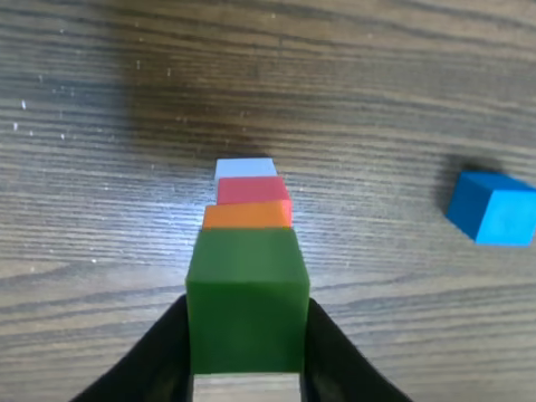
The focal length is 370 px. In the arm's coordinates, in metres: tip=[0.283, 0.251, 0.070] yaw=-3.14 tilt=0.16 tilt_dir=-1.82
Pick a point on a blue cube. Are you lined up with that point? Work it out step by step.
Blue cube: pixel (498, 208)
Spot straight below the gripper: (246, 317)
Offset right in the picture ≈ 0.112 m
Offset up in the picture ≈ 0.010 m
Picture right, in the arm's axes = (cos(yaw), sin(yaw)) = (cos(-3.14), sin(-3.14)) = (-1.000, -0.002)
Picture up, in the arm's axes = (-sin(yaw), cos(yaw)) = (0.002, -1.000)
Move = offset right * picture right + offset up * picture up = 0.112 * (-1.000, -0.002) + 0.010 * (0.002, -1.000) = (-0.112, -0.010) m
Goal = tip + move = (0.283, 0.251) + (-0.112, -0.010) = (0.171, 0.241) m
Length of the move = sqrt((-0.112)^2 + (-0.010)^2) = 0.112 m
Lined up (within 0.02 m)? 0.112 >= 0.02, so no
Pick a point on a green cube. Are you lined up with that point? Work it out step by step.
Green cube: pixel (247, 296)
Spot straight below the gripper: (246, 317)
Offset right in the picture ≈ 0.000 m
Offset up in the picture ≈ 0.017 m
Picture right, in the arm's axes = (cos(yaw), sin(yaw)) = (cos(-3.14), sin(-3.14)) = (-1.000, -0.002)
Picture up, in the arm's axes = (-sin(yaw), cos(yaw)) = (0.002, -1.000)
Move = offset right * picture right + offset up * picture up = 0.000 * (-1.000, -0.002) + 0.017 * (0.002, -1.000) = (0.000, -0.017) m
Goal = tip + move = (0.283, 0.251) + (0.000, -0.017) = (0.283, 0.234) m
Length of the move = sqrt(0.000^2 + (-0.017)^2) = 0.017 m
Lined up (within 0.02 m)? 0.017 < 0.02, so yes
